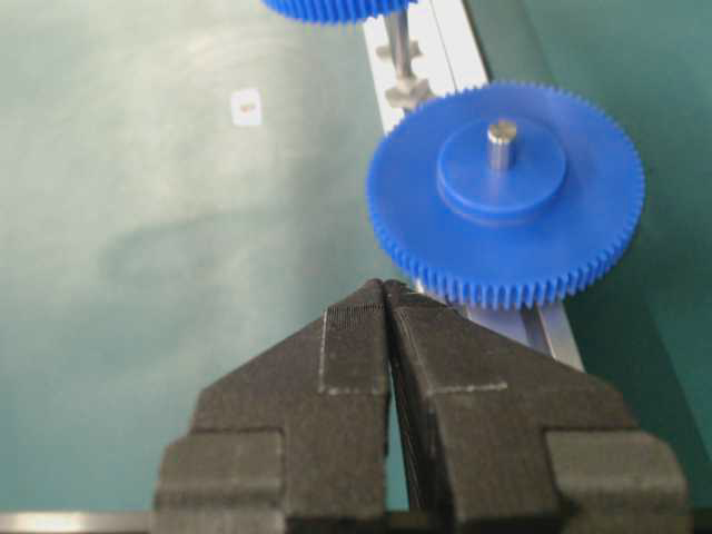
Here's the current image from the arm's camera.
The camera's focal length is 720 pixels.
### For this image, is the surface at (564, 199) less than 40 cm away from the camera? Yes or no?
Yes.

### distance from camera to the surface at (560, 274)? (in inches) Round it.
12 in.

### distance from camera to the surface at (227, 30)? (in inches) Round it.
19 in.

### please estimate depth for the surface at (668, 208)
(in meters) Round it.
0.36 m.

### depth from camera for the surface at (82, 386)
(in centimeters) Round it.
36 cm.

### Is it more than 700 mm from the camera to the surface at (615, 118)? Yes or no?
No.

